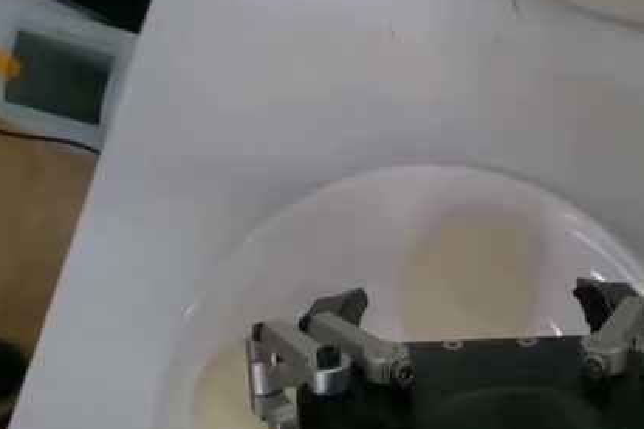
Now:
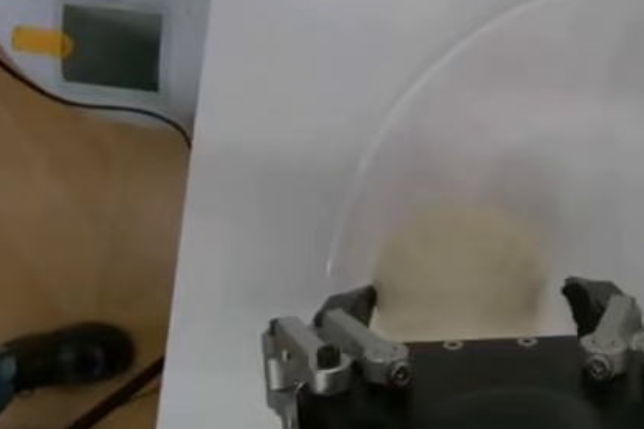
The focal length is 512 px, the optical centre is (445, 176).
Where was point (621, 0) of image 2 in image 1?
[440, 173]
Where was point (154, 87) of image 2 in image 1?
[95, 121]
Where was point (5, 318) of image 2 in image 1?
out of view
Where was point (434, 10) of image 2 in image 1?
[298, 153]
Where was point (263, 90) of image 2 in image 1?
[144, 200]
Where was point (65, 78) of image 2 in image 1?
[7, 99]
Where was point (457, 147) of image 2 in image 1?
[295, 272]
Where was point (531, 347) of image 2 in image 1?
on the gripper
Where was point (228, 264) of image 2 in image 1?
[86, 344]
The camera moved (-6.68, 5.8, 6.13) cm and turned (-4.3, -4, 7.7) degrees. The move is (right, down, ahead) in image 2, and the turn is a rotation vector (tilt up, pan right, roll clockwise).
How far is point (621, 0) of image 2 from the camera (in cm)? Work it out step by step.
In image 1: (440, 173)
Lens distortion: small
Corrected for the turn = (440, 173) rotated by (4.3, 4, -7.7) degrees = (473, 133)
Disparity in x = 473 - 621 = -148 px
Pixels from centre = 473 - 445 = 28 px
Depth = (focal length * move right - pixels from centre * move ahead) / disparity = (512 * (-6.68) - 28 * 6.13) / (-148) = (-3420.16 - 171.64) / (-148) = -3591.8 / (-148) = 24.3 cm
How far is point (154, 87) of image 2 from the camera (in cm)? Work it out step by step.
In image 1: (95, 121)
Lens distortion: small
Corrected for the turn = (95, 121) rotated by (4.3, 4, -7.7) degrees = (136, 129)
Disparity in y = 129 - 87 = 42 px
Pixels from centre = 129 - 176 = -47 px
Depth = (focal length * move down - pixels from centre * move ahead) / disparity = (512 * 5.8 - (-47) * 6.13) / 42 = (2969.6 - (-288.11)) / 42 = 3257.71 / 42 = 77.6 cm
